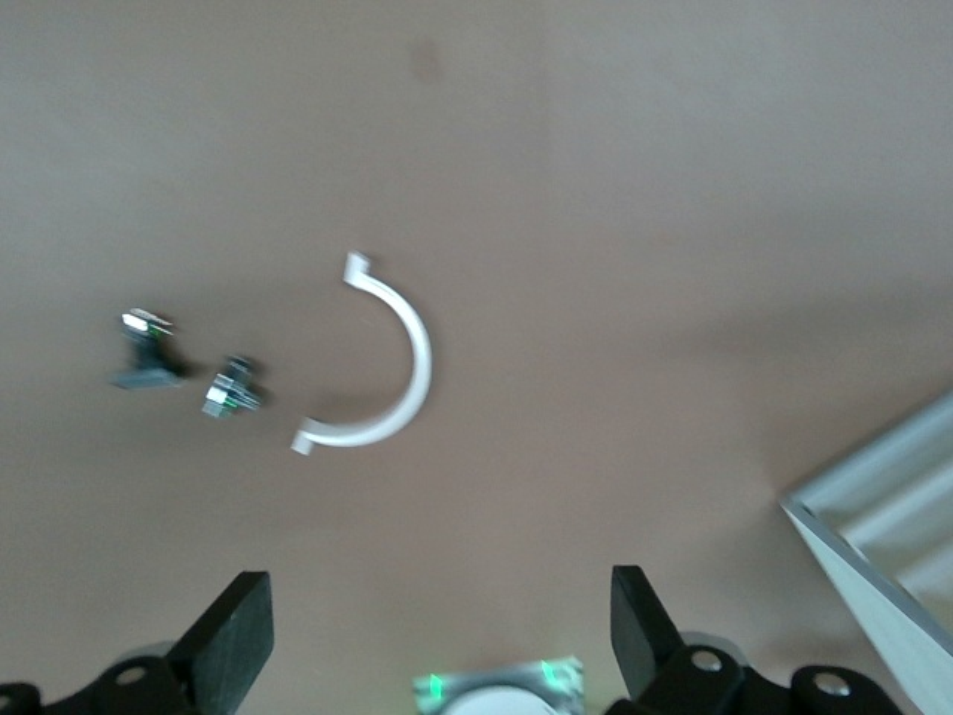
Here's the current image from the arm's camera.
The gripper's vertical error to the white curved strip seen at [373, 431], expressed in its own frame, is 3.4 cm down.
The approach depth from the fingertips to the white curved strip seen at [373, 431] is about 37.8 cm.
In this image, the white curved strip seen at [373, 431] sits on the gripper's left.
